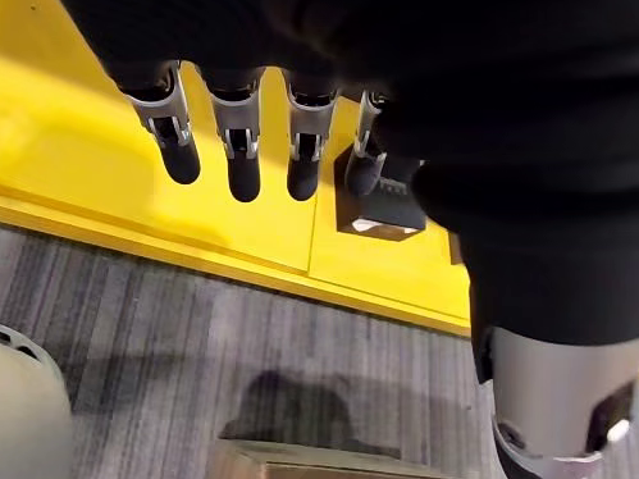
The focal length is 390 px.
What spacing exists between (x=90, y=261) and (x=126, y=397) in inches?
7.58

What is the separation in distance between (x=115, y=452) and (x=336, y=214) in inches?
16.48

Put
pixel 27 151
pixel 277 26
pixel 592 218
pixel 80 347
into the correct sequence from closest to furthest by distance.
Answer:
pixel 592 218 → pixel 277 26 → pixel 27 151 → pixel 80 347

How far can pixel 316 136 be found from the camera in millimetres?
151

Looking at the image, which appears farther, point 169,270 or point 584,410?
point 169,270

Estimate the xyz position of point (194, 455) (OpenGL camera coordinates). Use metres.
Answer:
(-0.176, -0.303, -0.538)

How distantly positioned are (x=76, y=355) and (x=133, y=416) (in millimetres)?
111

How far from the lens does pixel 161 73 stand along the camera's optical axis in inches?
4.48

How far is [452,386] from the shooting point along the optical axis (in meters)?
0.796

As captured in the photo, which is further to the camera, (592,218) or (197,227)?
(197,227)

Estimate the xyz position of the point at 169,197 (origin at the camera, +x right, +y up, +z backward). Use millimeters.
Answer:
(-161, 44, -418)

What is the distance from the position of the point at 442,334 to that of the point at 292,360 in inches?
14.02

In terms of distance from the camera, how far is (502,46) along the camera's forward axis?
0.150ft

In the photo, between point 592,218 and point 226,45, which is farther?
point 226,45

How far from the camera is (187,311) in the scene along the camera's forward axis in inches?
23.19

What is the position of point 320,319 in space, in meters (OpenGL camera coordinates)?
(0.001, -0.146, -0.694)

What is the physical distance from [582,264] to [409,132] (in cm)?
3.1

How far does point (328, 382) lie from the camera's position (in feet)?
2.186

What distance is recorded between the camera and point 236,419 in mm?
578

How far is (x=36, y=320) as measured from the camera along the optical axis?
1.634ft

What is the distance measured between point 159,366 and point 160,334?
0.146ft

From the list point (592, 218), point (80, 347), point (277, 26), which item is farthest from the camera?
point (80, 347)

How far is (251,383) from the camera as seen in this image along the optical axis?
60.3cm
